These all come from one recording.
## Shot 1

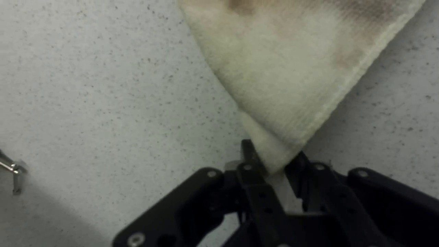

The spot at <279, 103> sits 14.2 centimeters from the camera.
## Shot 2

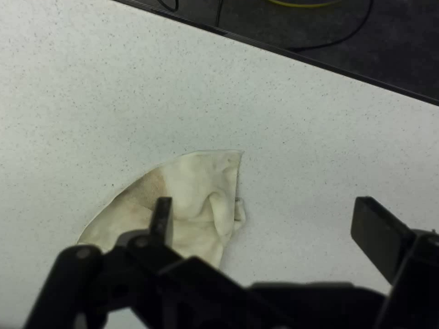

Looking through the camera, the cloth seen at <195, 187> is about 49.8 centimeters away.
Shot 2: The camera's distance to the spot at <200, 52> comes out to 43.0 centimeters.
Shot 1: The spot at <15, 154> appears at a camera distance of 25.8 centimeters.
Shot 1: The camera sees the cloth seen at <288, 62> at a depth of 14.0 centimeters.
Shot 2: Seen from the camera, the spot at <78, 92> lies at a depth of 43.8 centimeters.
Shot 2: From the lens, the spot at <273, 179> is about 52.1 centimeters away.
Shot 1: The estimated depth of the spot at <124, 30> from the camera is 17.0 centimeters.
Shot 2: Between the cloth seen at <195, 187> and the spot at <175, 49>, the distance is 19.6 centimeters.
